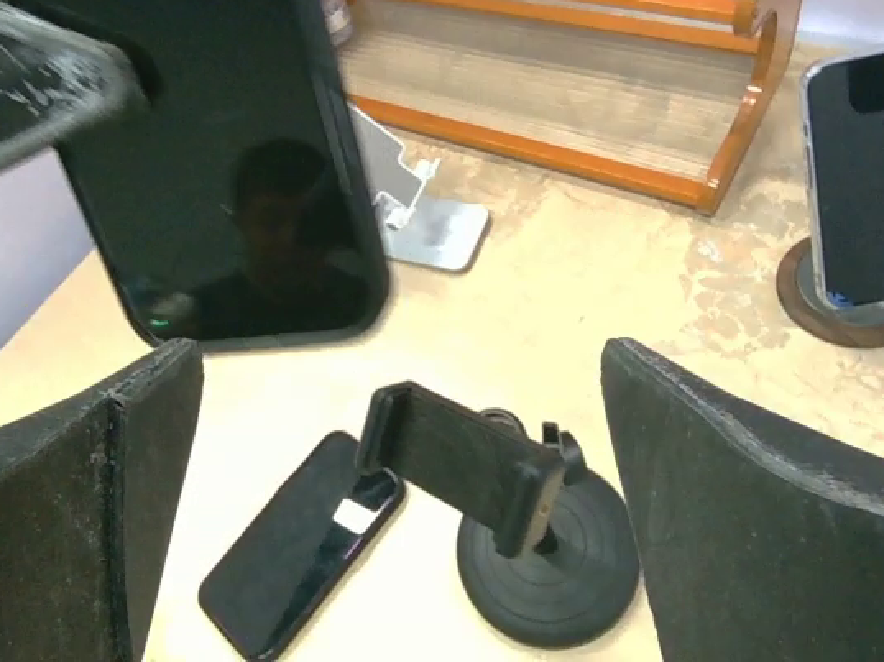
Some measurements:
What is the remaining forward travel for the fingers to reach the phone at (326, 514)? Approximately 9.6 centimetres
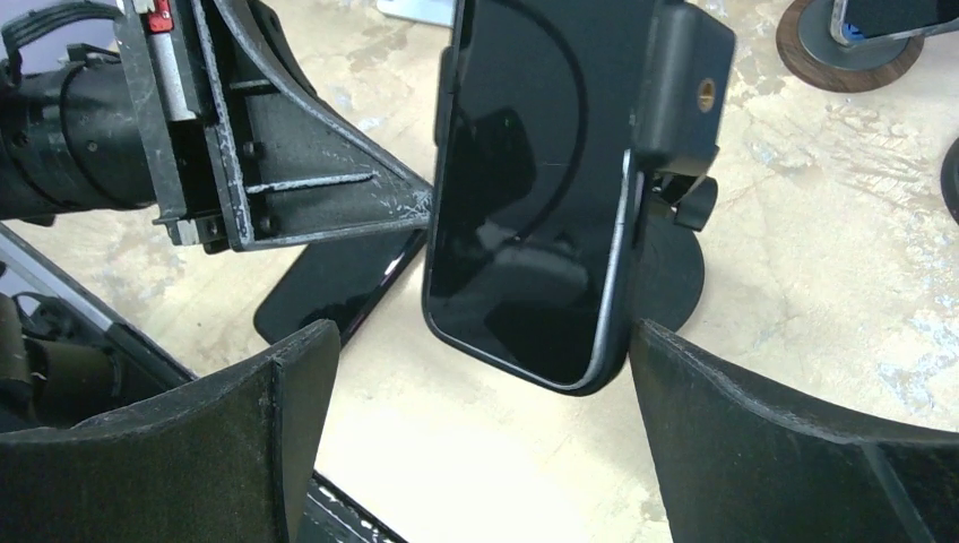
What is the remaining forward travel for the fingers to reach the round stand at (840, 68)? Approximately 24.8 centimetres
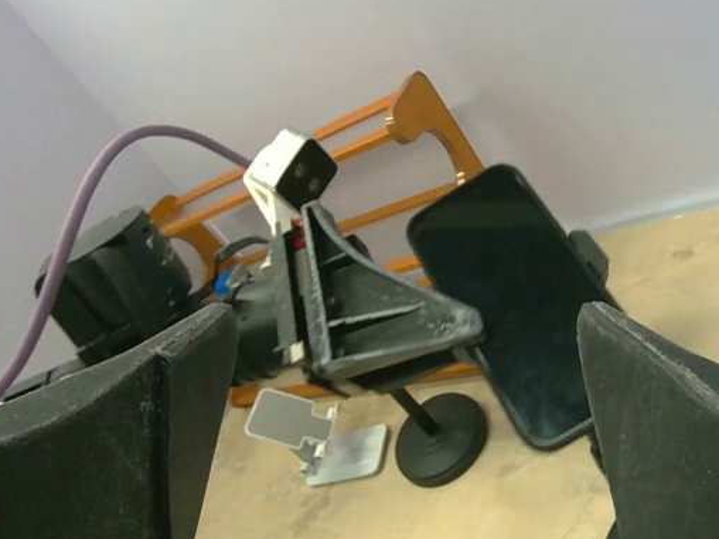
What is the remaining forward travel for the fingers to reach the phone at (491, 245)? Approximately 12.8 centimetres
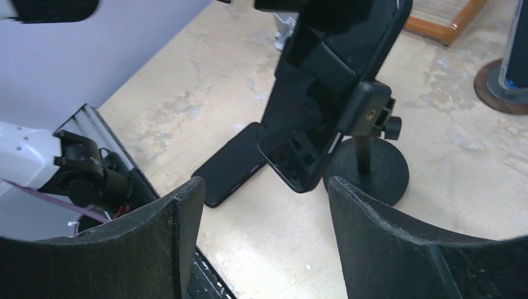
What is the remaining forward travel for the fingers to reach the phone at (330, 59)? Approximately 8.1 centimetres
